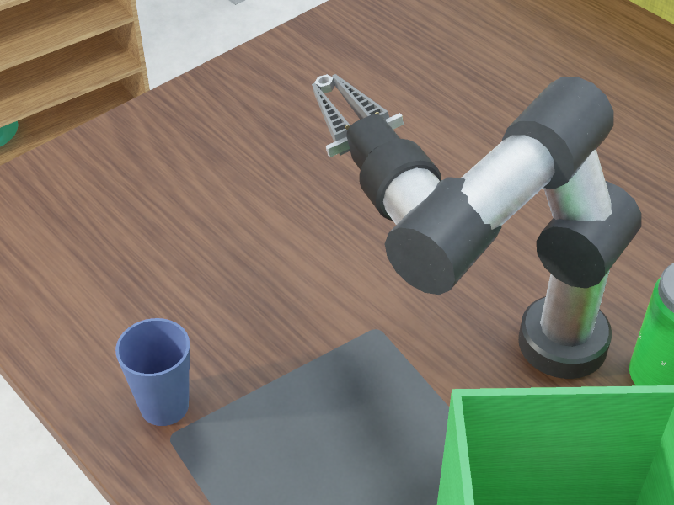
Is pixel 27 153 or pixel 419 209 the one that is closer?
pixel 419 209

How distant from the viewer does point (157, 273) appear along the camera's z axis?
1.312 m

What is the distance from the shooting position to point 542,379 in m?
1.203

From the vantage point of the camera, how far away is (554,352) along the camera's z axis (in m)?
1.185

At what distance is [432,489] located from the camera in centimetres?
110.8

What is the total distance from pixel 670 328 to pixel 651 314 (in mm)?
28

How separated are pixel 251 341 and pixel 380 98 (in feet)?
1.530

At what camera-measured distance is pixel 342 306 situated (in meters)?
1.276

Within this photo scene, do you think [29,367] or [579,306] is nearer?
[579,306]

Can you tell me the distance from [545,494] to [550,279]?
0.773 feet

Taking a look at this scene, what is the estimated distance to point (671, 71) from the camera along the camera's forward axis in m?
1.582

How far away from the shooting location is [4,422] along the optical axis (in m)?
2.299

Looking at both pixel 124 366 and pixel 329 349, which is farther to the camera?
pixel 329 349

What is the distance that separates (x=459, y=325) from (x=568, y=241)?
0.746 ft

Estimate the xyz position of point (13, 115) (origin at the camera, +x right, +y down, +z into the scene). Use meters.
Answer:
(-0.699, -0.295, 2.343)

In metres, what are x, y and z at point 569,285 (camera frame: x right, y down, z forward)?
(0.241, 0.034, 1.124)

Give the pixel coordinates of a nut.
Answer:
(325, 83)

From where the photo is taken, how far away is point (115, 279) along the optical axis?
130.5 centimetres
